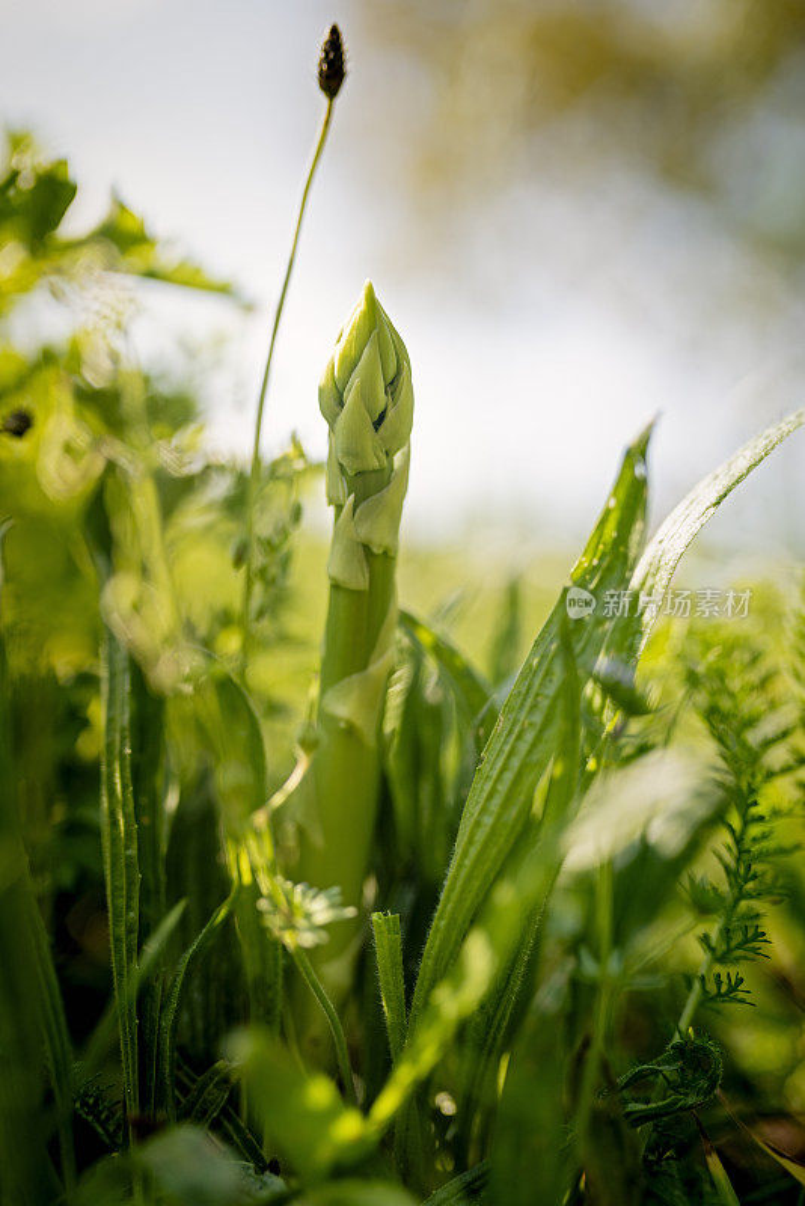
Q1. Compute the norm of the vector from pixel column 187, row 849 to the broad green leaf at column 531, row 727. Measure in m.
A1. About 0.11 m apart.

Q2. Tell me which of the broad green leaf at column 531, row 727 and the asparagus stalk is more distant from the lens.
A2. My answer is the asparagus stalk.

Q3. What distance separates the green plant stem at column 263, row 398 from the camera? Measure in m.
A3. The camera is 0.23 m from the green plant stem at column 263, row 398.

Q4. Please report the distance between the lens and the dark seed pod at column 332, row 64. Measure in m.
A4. Around 0.22 m.

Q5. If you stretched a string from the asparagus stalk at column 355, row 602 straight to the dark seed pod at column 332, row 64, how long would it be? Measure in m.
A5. Best guess: 0.11 m.

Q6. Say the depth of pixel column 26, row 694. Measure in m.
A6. That's 0.29 m.

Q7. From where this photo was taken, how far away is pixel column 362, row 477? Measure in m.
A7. The camera is 0.25 m from pixel column 362, row 477.

